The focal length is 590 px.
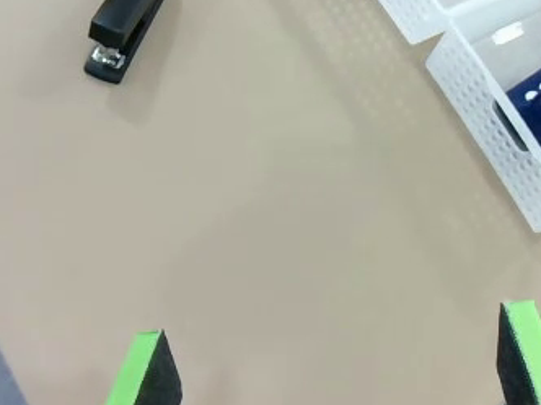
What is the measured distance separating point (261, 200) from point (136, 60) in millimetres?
157

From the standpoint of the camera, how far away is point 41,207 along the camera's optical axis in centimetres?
42.2

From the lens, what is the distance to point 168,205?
44.7cm

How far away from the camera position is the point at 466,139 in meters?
0.529

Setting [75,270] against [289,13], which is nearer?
[75,270]

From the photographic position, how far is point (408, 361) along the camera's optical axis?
0.453 meters

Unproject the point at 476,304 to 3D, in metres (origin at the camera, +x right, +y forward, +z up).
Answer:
(0.176, 0.482, -0.089)

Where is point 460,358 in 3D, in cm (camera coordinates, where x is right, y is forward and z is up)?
(15.7, 46.4, -13.1)

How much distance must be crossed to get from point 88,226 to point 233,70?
18.0 centimetres

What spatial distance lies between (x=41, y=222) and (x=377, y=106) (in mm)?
301

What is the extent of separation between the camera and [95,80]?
0.460m

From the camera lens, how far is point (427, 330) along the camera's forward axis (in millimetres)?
465

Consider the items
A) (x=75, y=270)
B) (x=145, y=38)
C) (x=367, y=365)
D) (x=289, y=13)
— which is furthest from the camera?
(x=289, y=13)

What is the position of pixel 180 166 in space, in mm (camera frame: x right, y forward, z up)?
(-71, 457, 28)

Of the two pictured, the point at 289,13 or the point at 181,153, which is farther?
the point at 289,13

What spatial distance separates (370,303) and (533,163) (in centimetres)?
18.1

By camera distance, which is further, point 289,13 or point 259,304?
point 289,13

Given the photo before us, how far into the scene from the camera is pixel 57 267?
1.353ft

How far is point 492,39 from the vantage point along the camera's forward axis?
22.58 inches

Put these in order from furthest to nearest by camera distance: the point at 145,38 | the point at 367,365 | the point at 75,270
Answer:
the point at 145,38, the point at 367,365, the point at 75,270

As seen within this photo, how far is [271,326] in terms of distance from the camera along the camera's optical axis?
438mm

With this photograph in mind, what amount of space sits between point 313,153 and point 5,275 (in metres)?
0.262

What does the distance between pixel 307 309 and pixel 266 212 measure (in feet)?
0.270
